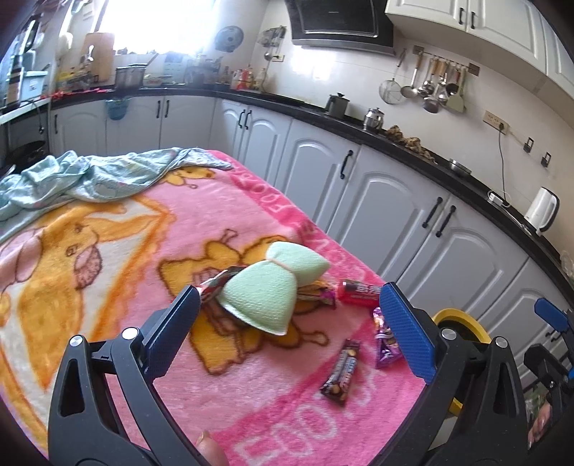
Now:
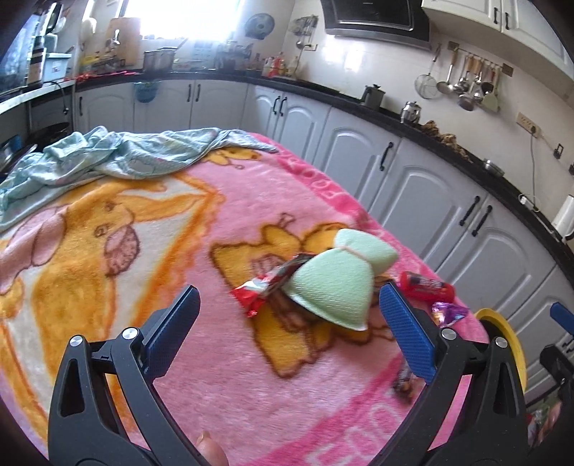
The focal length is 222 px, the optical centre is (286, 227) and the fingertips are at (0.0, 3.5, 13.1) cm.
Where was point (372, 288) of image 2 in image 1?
[294, 297]
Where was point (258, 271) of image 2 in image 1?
[197, 283]
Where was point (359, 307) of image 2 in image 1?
[278, 313]
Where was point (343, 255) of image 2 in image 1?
[269, 266]
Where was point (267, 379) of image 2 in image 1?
[199, 375]
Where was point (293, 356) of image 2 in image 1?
[223, 356]
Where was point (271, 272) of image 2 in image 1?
[205, 284]
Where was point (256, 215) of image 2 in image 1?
[202, 232]
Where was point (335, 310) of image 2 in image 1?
[257, 317]
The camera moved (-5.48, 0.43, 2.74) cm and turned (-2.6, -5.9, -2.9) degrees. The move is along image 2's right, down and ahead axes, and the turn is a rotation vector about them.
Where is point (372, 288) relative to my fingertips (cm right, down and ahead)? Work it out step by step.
Same point in image 1: (294, 297)
Lens distortion: too large to triangulate
Depth ≈ 19.5 cm
Right of the camera ≈ 8.2 cm
Down from the camera ≈ 5.8 cm
From the fingertips = (right, down, depth) - fingertips = (8.2, 5.8, 19.5) - (0.0, 3.5, 13.1) = (8.2, 2.3, 6.4) cm
Would closing now pinch that exact spot? no
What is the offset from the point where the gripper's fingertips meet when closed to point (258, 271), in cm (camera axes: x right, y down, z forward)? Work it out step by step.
Same point in image 1: (197, 283)
Lens distortion: too large to triangulate
Depth ≈ 23.2 cm
Right of the camera ≈ -3.1 cm
Down from the camera ≈ 4.7 cm
From the fingertips = (right, down, depth) - fingertips = (-3.1, 4.7, 23.2) - (0.0, 3.5, 13.1) = (-3.1, 1.2, 10.1) cm
Would closing now pinch that exact spot? no
